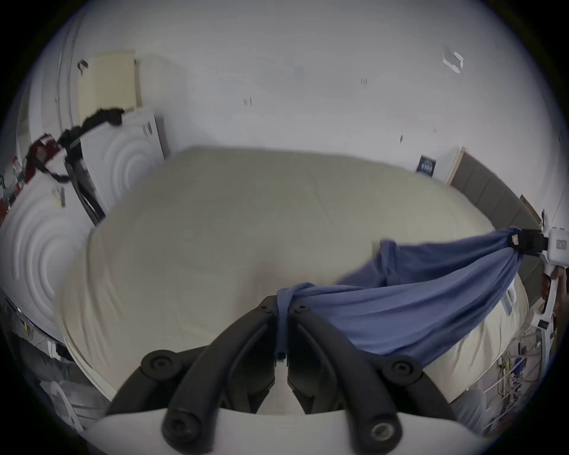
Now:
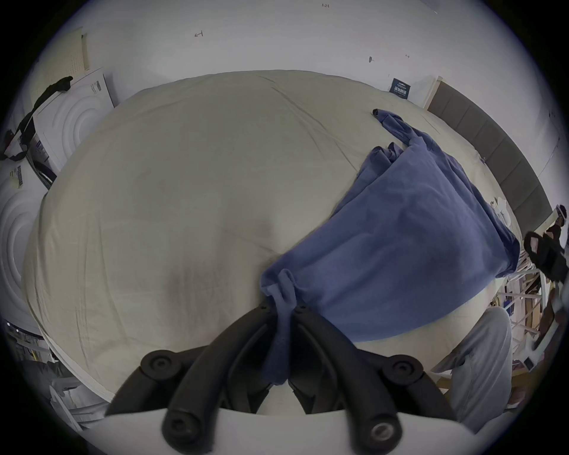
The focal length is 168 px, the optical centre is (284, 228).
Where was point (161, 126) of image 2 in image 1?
[227, 237]
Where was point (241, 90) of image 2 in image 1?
[294, 199]
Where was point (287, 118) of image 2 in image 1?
[335, 256]
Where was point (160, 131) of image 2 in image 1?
[227, 245]
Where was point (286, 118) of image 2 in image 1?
[335, 254]
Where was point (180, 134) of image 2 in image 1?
[249, 259]
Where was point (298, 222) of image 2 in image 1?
hidden
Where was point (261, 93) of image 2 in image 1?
[313, 209]
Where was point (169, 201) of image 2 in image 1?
hidden
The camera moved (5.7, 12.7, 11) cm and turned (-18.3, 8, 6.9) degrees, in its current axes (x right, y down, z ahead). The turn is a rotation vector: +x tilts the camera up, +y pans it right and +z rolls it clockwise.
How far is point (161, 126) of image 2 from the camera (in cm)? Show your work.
Match in image 1: (227, 237)
Lens distortion: too large to triangulate
Estimated depth ≈ 23.5 cm
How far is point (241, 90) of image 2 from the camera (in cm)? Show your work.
Match in image 1: (294, 199)
Lens distortion: too large to triangulate
Estimated depth ≈ 34.0 cm
